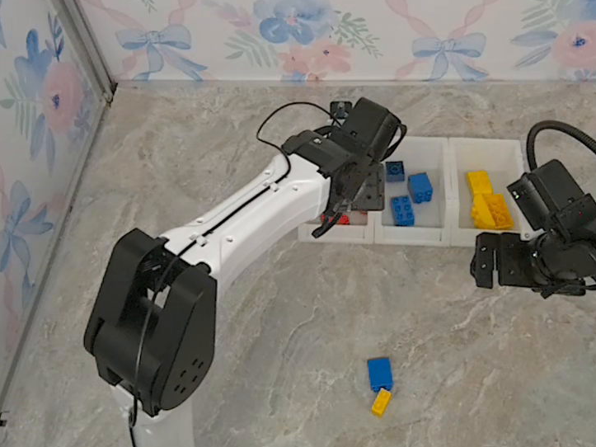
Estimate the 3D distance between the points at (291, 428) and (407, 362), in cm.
18.3
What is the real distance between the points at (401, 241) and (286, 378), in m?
0.274
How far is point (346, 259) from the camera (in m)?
0.990
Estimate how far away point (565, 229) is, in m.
0.632
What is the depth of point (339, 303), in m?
0.945
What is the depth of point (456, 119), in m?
1.183
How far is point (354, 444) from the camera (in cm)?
81.7
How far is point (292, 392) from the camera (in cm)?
86.0
